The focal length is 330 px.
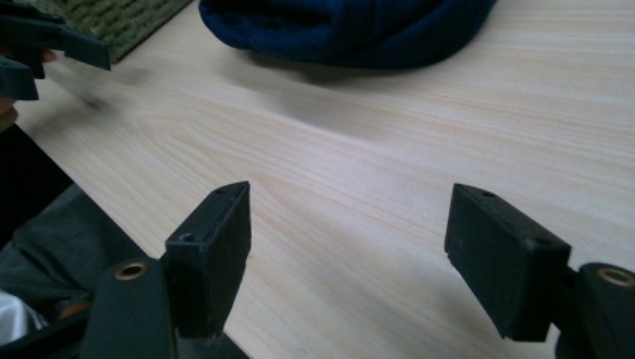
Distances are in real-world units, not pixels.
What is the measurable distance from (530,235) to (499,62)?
0.446ft

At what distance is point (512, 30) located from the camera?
0.177 meters

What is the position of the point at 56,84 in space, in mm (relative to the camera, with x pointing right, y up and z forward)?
(-335, 122, 415)

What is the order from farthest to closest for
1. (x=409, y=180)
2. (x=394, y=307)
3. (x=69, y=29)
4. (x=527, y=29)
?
(x=69, y=29) → (x=527, y=29) → (x=409, y=180) → (x=394, y=307)

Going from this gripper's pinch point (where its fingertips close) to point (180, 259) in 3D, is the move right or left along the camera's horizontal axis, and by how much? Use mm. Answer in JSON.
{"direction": "left", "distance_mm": 36}

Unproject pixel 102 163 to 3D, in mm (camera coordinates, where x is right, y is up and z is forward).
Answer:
(-169, 12, 255)

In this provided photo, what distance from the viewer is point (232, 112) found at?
0.751 ft

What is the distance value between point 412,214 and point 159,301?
104mm

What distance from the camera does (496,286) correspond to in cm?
7.3

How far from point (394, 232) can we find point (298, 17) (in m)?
0.137

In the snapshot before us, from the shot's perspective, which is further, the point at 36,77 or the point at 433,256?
the point at 36,77

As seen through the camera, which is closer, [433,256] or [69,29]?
[433,256]

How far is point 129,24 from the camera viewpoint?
356 millimetres

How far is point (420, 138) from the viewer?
0.156m

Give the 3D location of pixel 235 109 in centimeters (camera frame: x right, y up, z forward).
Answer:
(-5.7, 4.9, 23.0)

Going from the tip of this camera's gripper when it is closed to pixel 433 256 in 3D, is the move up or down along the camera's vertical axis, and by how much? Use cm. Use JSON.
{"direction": "down", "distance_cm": 2.2}

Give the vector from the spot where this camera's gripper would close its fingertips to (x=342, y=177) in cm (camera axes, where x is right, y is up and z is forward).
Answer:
(0.4, 0.8, 4.7)

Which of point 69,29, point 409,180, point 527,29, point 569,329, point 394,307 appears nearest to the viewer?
point 569,329

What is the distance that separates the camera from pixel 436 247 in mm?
123

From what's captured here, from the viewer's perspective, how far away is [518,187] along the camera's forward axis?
125mm

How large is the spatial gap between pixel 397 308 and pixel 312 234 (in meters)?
0.049

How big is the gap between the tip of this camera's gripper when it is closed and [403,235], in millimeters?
36

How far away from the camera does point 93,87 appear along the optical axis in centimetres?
36.3

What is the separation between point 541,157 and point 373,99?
0.289 feet

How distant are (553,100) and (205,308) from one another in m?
0.160

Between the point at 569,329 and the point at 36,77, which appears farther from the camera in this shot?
the point at 36,77

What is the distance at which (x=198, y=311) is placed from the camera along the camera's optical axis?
66 mm
